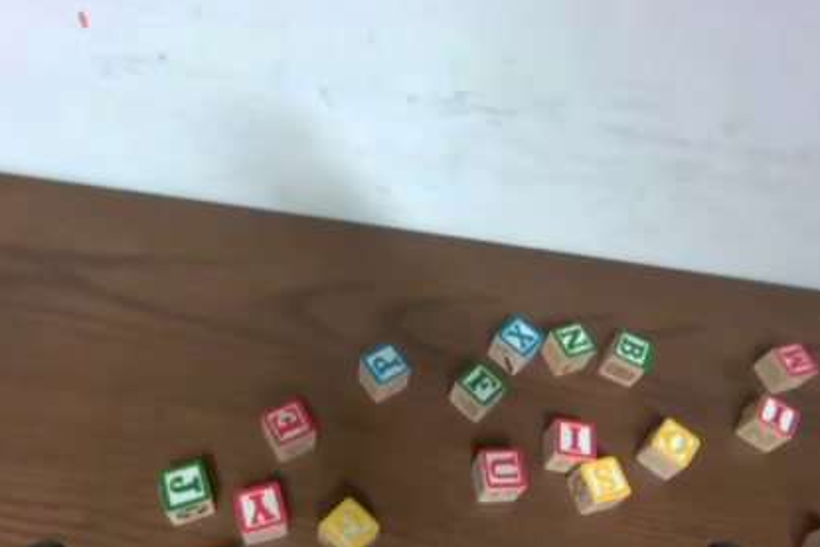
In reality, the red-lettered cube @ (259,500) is 3.2 centimetres wide.
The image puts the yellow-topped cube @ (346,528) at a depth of 42.9 centimetres.
